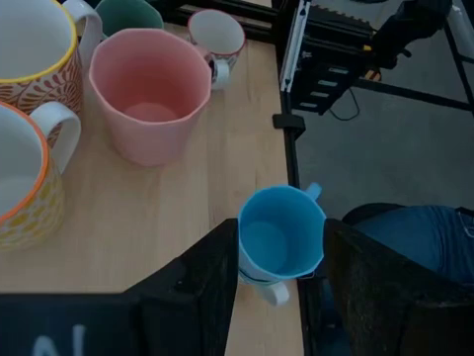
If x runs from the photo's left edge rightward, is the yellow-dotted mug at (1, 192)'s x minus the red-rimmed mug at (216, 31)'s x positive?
No.

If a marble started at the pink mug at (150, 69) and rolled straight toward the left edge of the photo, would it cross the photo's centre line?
No.

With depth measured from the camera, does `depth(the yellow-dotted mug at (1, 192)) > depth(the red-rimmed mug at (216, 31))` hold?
No.

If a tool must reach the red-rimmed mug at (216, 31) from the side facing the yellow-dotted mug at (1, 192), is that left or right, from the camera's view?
Left.

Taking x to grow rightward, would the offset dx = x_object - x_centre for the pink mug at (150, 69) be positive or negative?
Negative.

